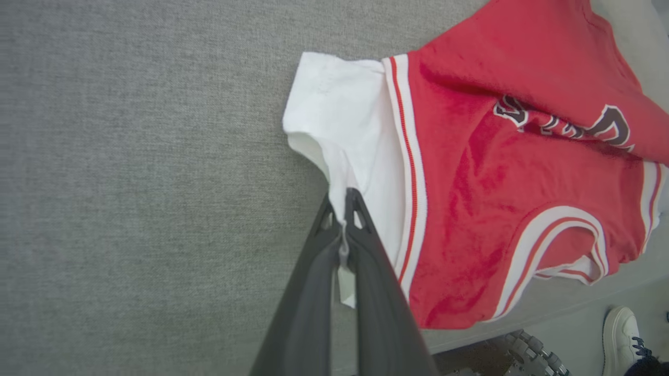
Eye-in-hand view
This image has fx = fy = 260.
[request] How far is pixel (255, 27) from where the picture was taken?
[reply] The camera is 13.9 cm from pixel (255, 27).
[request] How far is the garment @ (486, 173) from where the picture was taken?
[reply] The camera is 17.1 cm from the garment @ (486, 173).
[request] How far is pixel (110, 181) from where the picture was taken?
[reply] The camera is 11.3 cm from pixel (110, 181).
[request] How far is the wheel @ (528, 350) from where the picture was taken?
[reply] The camera is 39.9 cm from the wheel @ (528, 350).
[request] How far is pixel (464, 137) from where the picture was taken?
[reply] The camera is 16.2 cm from pixel (464, 137).
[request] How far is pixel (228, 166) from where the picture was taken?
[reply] The camera is 12.9 cm from pixel (228, 166).
